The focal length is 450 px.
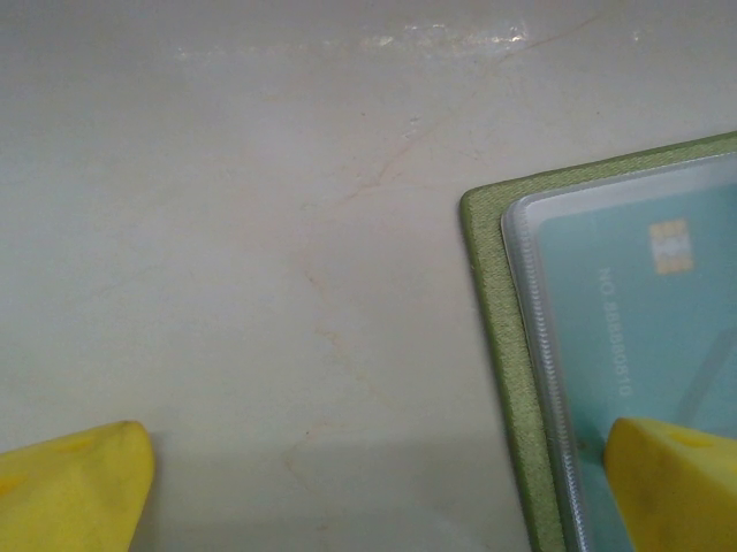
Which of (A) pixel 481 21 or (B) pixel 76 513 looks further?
(A) pixel 481 21

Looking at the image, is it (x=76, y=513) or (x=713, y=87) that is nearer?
(x=76, y=513)

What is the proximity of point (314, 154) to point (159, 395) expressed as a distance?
0.06 metres

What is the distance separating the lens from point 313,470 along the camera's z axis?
99 millimetres

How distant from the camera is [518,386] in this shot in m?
0.10

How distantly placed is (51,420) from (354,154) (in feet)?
0.29

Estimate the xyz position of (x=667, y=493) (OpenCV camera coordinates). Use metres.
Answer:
(0.050, 0.036, 0.074)

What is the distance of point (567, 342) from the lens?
0.10 metres

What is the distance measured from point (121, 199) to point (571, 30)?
0.11 meters

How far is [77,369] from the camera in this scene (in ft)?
0.32

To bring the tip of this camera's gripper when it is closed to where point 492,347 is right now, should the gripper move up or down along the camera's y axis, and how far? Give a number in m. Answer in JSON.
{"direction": "up", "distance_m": 0.019}

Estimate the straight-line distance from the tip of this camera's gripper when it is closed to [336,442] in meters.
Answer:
0.01

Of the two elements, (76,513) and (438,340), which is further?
(438,340)

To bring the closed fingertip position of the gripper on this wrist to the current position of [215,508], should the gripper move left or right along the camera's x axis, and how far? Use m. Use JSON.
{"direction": "left", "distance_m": 0.035}

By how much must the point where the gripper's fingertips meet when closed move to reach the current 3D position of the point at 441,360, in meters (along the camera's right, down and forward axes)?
(0.014, -0.016, 0.006)

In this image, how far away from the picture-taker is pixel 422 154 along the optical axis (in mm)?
100

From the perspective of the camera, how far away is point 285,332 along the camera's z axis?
9.9cm

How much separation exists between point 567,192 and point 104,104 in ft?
0.34

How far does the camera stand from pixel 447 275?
10.0 cm

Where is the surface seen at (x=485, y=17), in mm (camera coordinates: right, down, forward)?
(26, -58, 101)

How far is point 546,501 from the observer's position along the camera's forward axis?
0.10 m

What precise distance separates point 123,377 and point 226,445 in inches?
1.05

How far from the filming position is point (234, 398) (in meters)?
0.10

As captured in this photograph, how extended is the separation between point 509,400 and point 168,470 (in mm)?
76

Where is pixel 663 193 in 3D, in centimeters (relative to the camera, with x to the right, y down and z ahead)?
(6.2, -1.7, 9.4)
